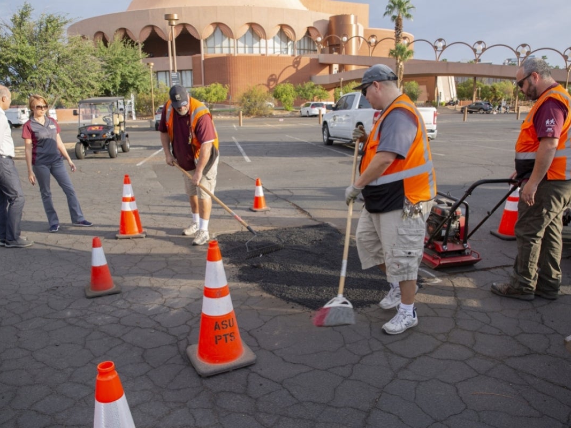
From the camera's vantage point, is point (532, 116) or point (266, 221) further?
point (266, 221)

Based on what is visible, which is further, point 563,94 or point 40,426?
point 563,94

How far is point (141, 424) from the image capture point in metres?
2.59

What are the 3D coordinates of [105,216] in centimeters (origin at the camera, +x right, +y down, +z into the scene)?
(-293, 4, 728)

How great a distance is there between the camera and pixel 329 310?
364cm

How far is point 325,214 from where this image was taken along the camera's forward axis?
282 inches

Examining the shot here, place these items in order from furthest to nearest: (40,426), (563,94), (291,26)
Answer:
1. (291,26)
2. (563,94)
3. (40,426)

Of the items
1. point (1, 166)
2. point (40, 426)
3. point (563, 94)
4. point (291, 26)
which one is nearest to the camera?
point (40, 426)

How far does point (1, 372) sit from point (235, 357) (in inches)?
63.8

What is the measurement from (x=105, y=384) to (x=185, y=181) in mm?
4205

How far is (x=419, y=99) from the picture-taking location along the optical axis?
2945 inches

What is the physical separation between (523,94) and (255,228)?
12.2 feet

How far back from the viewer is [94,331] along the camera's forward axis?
3642 millimetres

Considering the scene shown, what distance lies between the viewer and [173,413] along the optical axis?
268 centimetres

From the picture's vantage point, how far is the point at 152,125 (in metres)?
31.5

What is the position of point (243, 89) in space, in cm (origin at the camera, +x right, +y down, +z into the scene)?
(-599, -1787, 6464)

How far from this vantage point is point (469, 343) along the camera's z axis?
3.46 meters

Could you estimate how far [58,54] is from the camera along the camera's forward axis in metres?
16.5

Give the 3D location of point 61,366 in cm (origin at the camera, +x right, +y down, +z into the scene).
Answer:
(-158, 108, 316)

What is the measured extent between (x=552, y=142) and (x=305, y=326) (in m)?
2.45

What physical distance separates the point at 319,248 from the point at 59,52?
1544 cm

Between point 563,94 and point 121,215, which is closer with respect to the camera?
point 563,94

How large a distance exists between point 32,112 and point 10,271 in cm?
245
